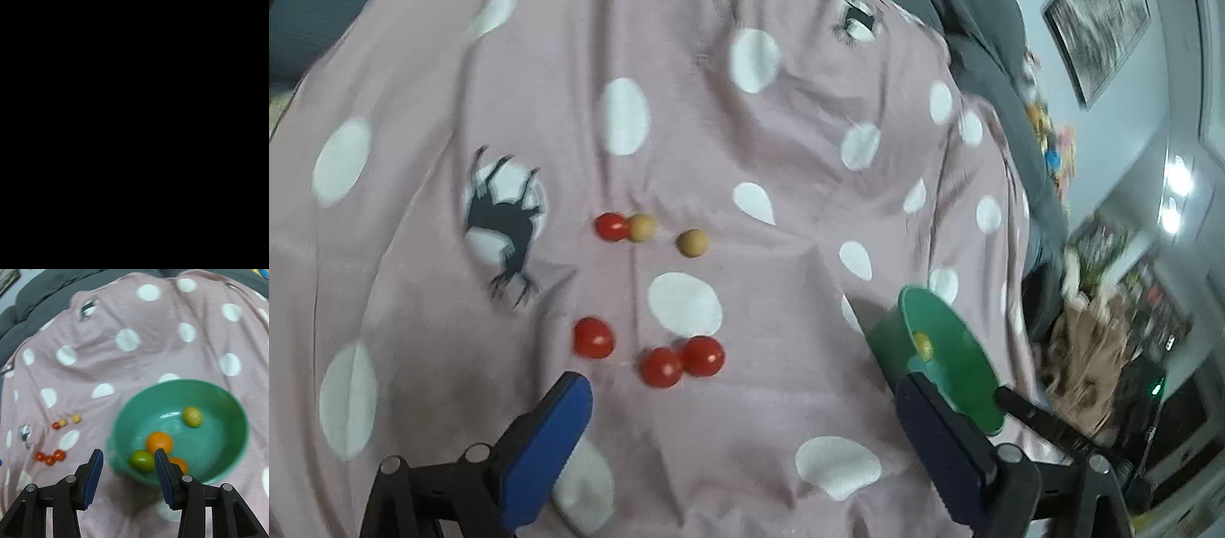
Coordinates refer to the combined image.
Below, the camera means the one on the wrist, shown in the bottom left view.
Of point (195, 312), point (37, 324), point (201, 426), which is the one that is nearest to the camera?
point (201, 426)

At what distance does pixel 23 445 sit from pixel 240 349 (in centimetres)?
74.7

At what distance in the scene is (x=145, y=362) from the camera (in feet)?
1.408

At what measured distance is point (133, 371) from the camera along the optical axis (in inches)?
17.21

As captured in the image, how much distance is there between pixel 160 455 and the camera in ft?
0.342

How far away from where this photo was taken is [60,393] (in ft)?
1.421

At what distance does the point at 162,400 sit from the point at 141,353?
0.200 metres

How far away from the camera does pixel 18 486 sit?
20.9 centimetres

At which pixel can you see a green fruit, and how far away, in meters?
(141, 460), 0.204 meters

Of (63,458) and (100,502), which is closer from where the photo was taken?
(100,502)

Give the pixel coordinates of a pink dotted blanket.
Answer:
(154,334)

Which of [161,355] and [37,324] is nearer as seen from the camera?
[161,355]

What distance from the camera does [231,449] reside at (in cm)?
17.4

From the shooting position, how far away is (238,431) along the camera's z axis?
16.7cm

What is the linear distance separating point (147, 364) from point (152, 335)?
94mm

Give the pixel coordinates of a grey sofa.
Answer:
[23,309]

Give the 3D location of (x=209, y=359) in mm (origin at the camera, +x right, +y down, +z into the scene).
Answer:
(227, -137, 373)

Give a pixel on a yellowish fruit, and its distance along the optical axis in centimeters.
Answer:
(193,416), 25.1 centimeters

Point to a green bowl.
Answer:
(229, 405)

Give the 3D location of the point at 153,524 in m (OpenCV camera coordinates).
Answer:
(0.028, 0.166, 0.141)

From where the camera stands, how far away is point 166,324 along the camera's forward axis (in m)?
0.385

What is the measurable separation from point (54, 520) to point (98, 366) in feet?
1.406
